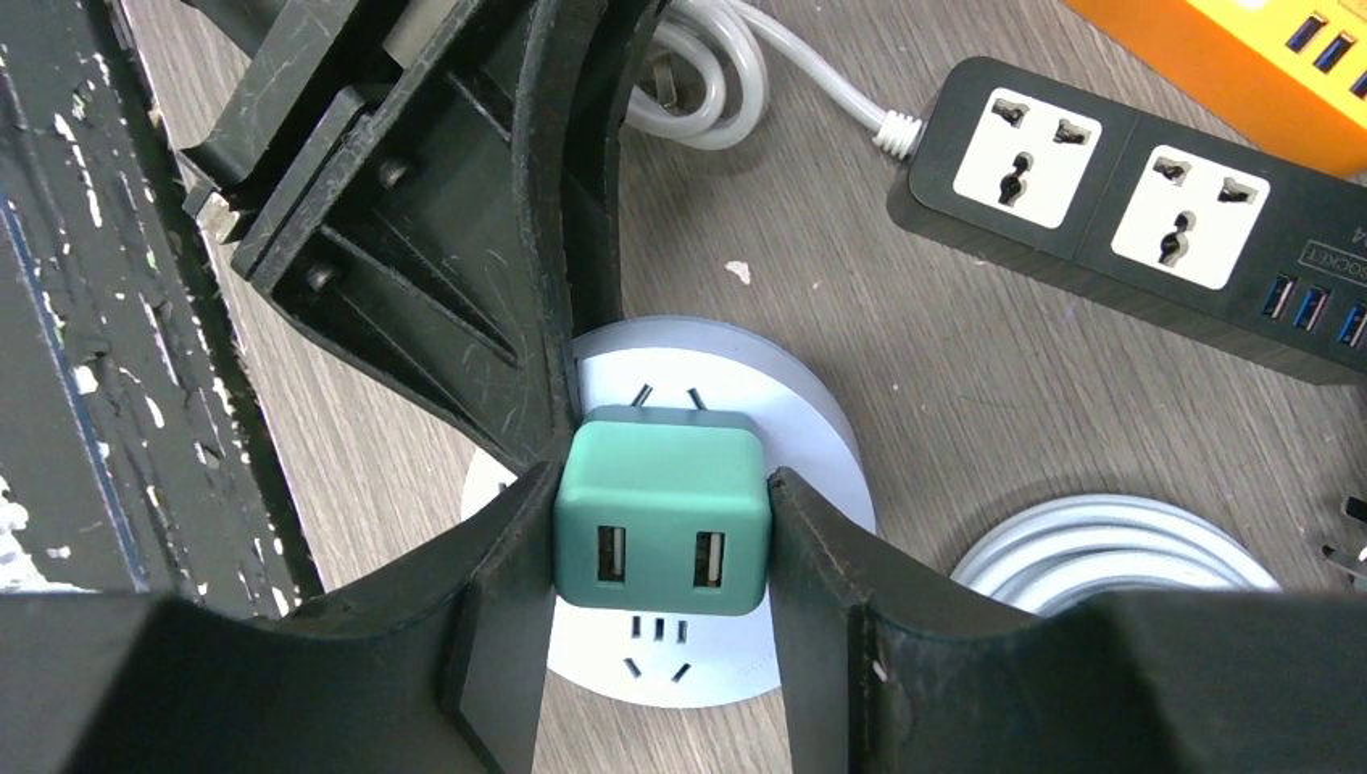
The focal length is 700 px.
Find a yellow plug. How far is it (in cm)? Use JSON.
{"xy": [1264, 57], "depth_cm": 20.1}
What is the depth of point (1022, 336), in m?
0.236
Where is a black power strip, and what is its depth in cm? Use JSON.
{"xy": [1179, 226], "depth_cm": 20.6}
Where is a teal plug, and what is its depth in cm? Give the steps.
Position in the image: (661, 500)
Endpoints: (555, 504), (771, 515)
Apparent size = √((771 − 555)² + (515 − 504)²) = 216 px
True size ≈ 3.8 cm
Distance = focal length × true size / apparent size = 700 × 3.8 / 216 = 12.3 cm
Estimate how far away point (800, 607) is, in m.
0.102
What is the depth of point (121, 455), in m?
0.275
